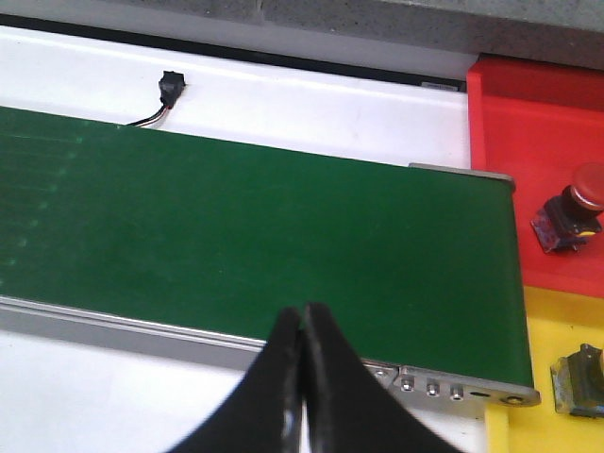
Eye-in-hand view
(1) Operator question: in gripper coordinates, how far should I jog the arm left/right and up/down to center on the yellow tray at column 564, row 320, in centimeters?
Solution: right 19.6 centimeters, down 12.7 centimeters
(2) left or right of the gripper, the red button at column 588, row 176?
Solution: right
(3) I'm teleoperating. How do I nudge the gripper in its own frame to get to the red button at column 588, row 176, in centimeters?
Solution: right 20.4 centimeters, down 2.2 centimeters, forward 23.0 centimeters
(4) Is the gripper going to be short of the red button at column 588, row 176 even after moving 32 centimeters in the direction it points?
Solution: no
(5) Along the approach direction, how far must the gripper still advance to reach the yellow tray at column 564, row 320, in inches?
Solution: 8.1 inches
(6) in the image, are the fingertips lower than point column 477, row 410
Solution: no
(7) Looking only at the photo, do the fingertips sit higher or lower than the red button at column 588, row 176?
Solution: lower
